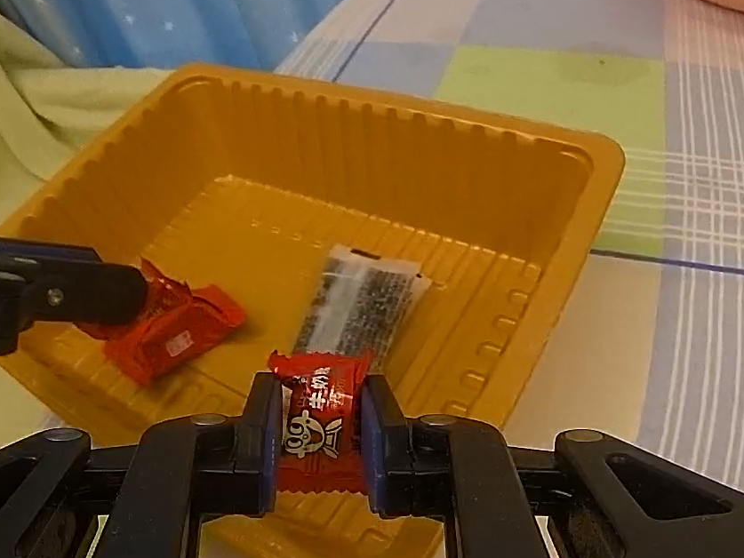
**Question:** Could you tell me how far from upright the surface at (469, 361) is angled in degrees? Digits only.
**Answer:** 87

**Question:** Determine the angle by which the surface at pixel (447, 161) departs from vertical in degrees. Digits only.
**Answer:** 17

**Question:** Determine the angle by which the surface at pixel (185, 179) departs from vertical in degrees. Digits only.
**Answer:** 17

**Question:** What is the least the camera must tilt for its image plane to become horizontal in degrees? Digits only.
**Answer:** 42

